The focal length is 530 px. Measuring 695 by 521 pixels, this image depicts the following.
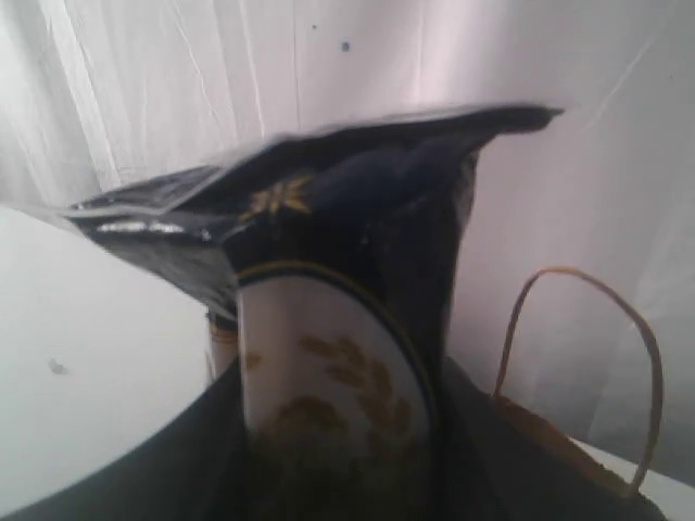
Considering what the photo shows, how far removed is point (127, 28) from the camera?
71.6 centimetres

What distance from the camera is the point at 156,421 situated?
0.607m

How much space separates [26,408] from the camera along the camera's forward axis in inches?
25.33

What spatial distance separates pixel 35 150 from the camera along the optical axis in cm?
103.7

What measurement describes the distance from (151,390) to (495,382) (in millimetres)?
422

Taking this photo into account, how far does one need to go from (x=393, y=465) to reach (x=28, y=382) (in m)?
0.744

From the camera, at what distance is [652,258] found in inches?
18.90

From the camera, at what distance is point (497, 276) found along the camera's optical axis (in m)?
0.582

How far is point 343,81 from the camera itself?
56.4 centimetres

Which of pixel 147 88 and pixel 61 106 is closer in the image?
pixel 147 88

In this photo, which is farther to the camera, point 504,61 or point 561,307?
point 561,307

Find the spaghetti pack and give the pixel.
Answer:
(358, 195)

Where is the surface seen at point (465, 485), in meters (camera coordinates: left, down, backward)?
(-0.015, 0.031, -0.069)

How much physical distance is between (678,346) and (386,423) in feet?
1.782

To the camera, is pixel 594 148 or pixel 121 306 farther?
pixel 121 306

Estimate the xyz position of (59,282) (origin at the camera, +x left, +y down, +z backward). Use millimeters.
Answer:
(445, 67, -838)

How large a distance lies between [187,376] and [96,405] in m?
0.106

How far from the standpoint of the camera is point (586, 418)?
61.3 centimetres
